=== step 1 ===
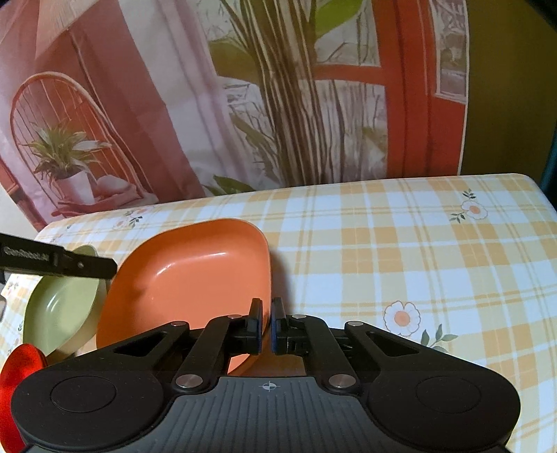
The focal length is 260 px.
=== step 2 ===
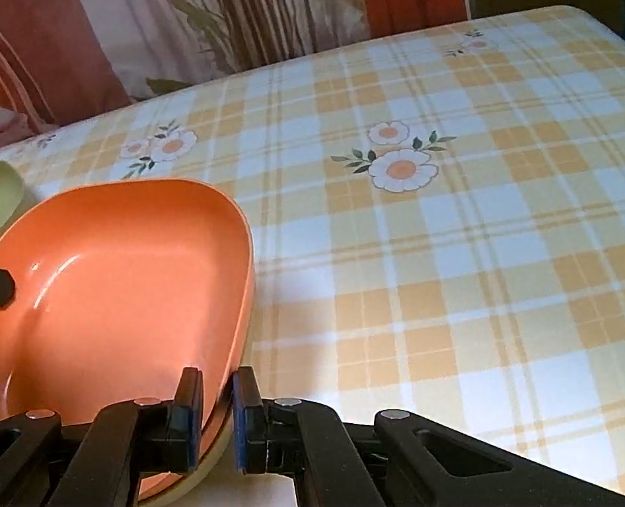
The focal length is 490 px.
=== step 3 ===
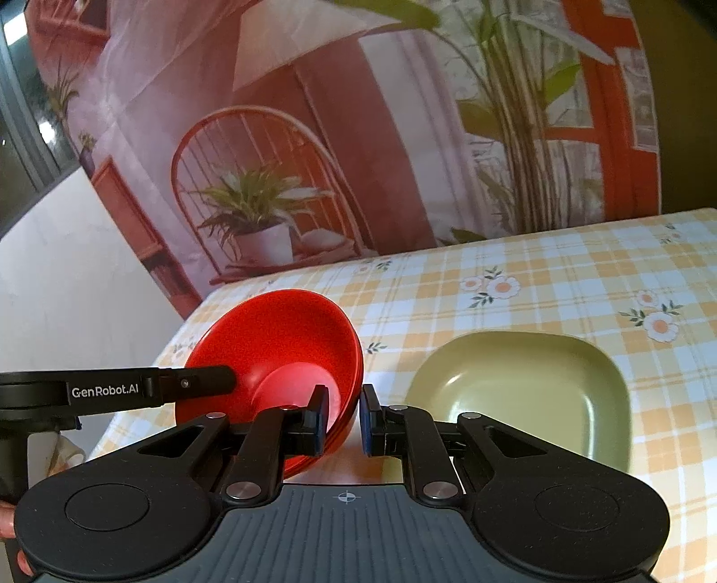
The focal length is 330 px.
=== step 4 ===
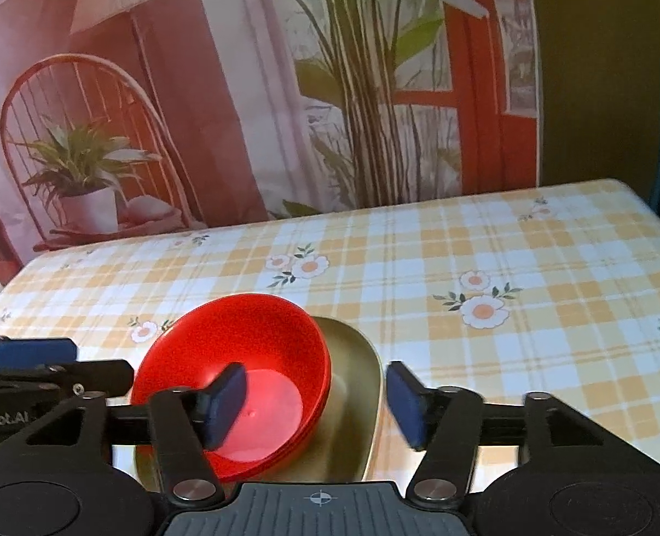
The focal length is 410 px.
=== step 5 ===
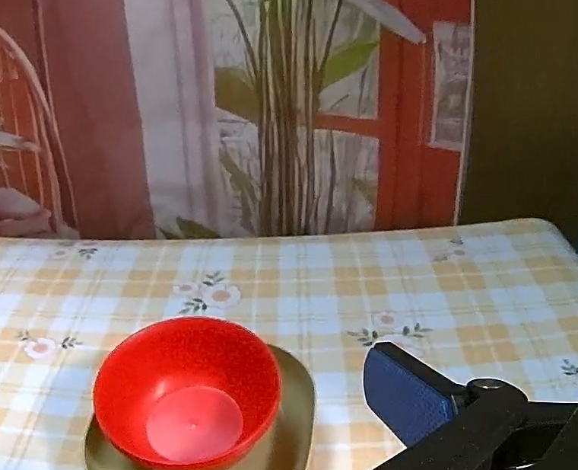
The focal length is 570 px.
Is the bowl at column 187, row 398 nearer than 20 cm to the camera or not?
No

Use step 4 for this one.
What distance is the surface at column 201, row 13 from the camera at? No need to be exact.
~42 cm

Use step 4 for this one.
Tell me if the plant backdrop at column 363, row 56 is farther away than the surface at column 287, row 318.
Yes

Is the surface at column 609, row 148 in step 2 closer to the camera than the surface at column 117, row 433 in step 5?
Yes

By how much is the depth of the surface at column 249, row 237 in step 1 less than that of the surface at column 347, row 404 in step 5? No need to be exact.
23 cm

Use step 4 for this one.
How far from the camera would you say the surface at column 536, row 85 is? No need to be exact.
~41 cm

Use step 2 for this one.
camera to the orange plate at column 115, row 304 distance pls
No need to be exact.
~20 cm

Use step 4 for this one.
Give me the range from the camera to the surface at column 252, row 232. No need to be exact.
~49 cm

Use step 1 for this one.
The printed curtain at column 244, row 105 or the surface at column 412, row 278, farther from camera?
The printed curtain at column 244, row 105

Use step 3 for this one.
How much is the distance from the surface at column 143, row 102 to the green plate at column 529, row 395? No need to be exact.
~79 cm

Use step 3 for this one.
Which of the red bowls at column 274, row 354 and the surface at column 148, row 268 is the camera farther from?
The surface at column 148, row 268

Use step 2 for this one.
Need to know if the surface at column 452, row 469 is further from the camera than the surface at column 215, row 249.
No

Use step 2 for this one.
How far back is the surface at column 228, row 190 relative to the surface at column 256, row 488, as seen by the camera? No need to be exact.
~13 cm

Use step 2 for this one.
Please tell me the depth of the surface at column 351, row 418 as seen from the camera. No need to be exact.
~19 cm

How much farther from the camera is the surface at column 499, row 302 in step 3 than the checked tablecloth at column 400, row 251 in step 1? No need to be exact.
12 cm

